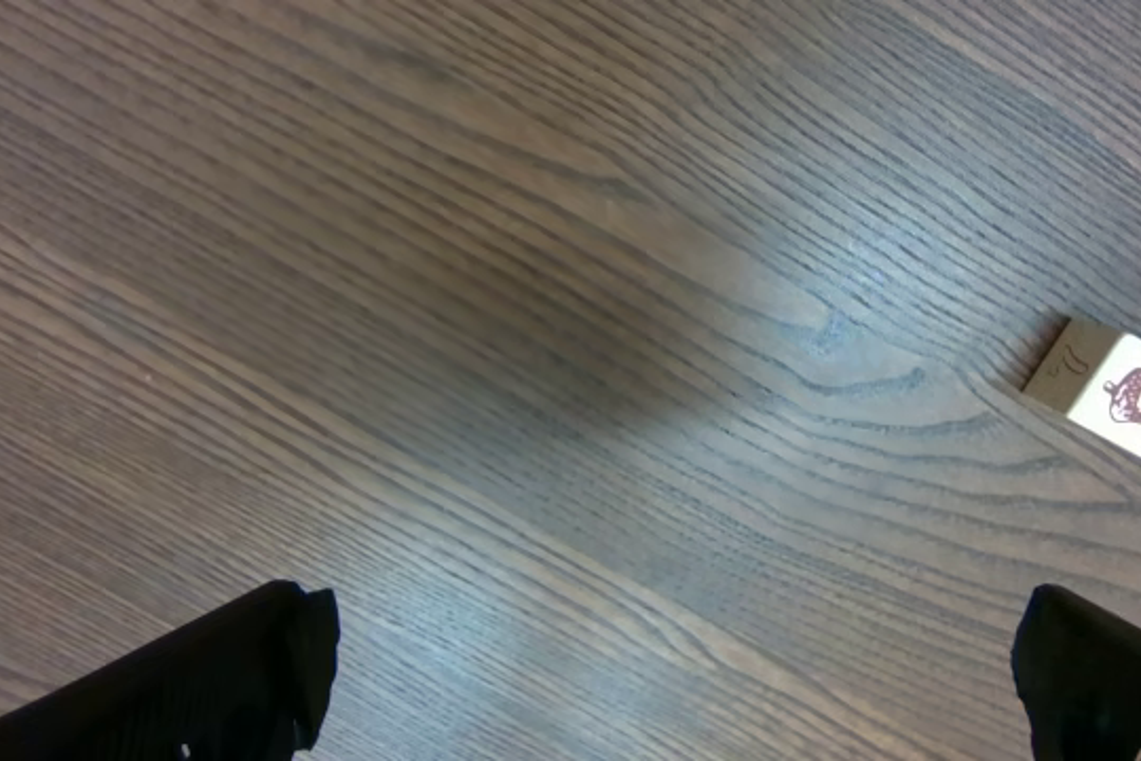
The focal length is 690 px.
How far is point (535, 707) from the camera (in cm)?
27.1
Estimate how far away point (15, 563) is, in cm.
26.0
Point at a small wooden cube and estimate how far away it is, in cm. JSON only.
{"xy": [1118, 383], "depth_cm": 20.6}
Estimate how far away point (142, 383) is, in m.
0.24
